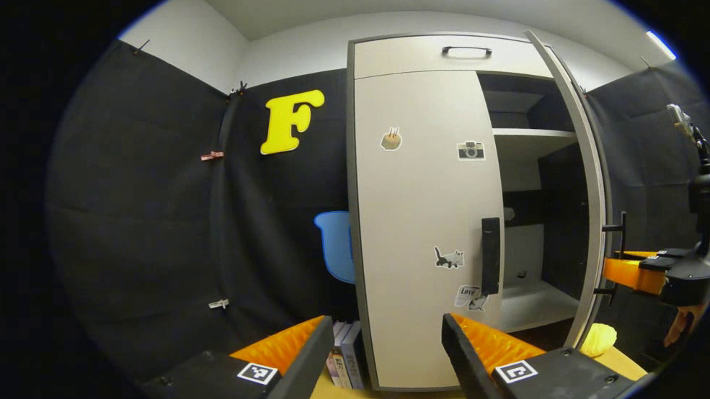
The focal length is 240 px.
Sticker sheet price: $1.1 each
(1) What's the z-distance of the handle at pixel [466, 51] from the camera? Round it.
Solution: 38 centimetres.
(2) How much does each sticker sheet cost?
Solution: $1.1
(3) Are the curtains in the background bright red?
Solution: No, they're black
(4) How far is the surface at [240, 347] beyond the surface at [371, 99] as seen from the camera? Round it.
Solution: 37 centimetres.
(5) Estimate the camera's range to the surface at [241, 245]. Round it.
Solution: 92 centimetres.
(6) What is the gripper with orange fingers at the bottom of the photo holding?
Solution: Nothing
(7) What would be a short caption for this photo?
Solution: Robot gripper facing a partly open cabinet
